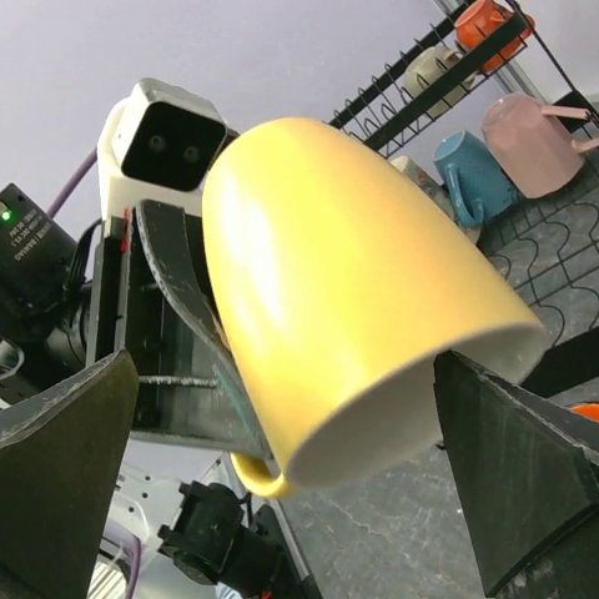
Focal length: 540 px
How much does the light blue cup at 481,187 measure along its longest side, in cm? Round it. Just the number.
12
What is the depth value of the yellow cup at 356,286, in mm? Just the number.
130
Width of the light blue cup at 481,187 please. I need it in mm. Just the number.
71
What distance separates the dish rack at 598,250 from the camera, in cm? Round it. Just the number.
55
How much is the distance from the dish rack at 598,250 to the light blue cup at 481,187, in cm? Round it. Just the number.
18
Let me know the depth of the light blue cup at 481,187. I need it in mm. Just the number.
686
